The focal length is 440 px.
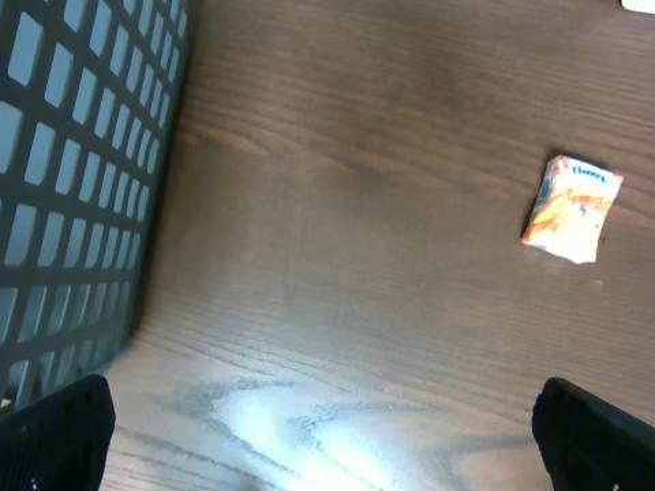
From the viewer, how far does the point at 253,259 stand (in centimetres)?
37.6

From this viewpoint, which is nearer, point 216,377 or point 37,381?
point 37,381

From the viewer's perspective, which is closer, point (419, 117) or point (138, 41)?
point (138, 41)

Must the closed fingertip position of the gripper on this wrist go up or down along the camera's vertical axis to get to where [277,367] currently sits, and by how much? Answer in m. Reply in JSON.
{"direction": "down", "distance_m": 0.068}

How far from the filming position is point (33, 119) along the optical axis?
0.587 ft

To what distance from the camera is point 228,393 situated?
0.368m

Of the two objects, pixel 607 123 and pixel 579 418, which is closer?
pixel 579 418

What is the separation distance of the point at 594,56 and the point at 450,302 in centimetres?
24.7

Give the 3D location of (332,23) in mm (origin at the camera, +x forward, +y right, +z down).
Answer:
(391, 4, -196)

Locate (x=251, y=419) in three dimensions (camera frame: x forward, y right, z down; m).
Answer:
(0.366, -0.063, 0.145)

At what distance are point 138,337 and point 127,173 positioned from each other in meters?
0.155

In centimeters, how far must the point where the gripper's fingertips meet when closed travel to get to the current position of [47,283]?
18.0

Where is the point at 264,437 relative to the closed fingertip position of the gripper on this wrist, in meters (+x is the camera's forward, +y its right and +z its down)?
(0.269, -0.050, 0.125)

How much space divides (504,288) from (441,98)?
0.170 m

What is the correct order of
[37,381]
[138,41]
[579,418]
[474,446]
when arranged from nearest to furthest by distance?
[579,418] < [37,381] < [138,41] < [474,446]

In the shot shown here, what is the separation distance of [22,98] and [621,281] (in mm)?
422

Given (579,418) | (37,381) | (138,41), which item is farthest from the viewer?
(138,41)

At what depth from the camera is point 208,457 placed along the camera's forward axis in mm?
364

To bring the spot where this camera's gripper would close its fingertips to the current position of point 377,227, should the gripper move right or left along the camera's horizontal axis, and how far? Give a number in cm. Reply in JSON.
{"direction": "right", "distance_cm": 4.4}

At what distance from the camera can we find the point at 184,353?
371 millimetres

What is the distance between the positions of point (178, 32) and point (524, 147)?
0.969 feet

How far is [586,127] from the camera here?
0.379 m

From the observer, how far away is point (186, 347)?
371mm

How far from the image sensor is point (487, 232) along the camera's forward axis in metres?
0.373

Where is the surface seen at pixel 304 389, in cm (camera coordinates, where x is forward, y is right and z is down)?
(36.7, -1.9, 11.9)

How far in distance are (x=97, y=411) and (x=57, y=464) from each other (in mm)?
15

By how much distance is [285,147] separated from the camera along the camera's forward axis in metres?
0.383
